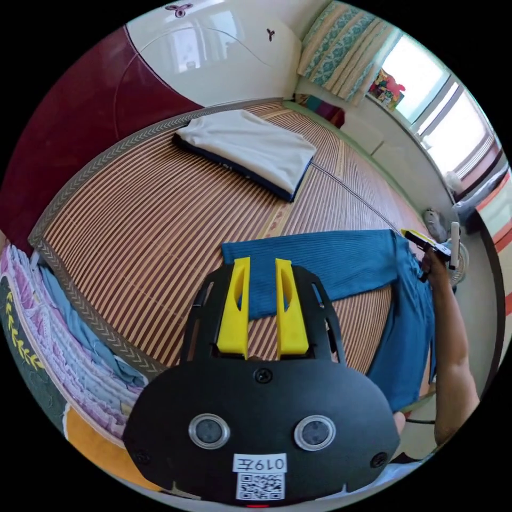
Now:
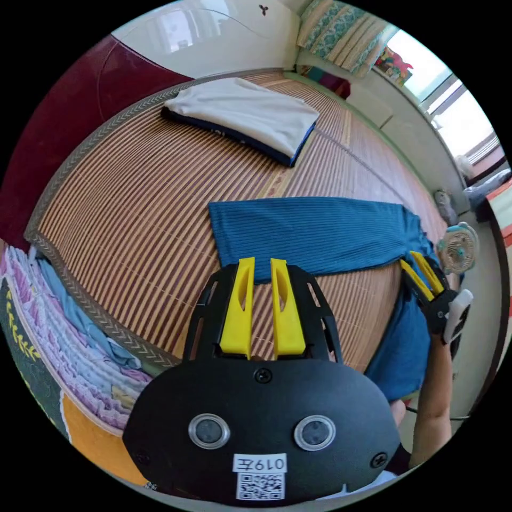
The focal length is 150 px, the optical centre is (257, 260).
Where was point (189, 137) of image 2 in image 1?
[199, 169]
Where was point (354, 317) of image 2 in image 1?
[348, 338]
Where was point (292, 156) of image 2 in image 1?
[292, 192]
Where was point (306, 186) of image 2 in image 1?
[304, 219]
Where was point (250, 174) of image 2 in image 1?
[254, 208]
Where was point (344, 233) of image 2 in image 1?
[338, 262]
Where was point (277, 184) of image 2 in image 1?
[278, 218]
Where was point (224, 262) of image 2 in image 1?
hidden
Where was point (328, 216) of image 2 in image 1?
[323, 247]
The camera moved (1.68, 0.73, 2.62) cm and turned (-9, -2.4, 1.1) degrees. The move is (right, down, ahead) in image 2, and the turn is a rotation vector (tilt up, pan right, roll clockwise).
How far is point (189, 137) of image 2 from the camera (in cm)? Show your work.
Match in image 1: (199, 169)
Lens distortion: too large to triangulate
Depth by eye ≈ 22.5 cm
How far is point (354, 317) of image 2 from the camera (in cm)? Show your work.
Match in image 1: (348, 338)
Lens distortion: too large to triangulate
Depth by eye ≈ 22.9 cm
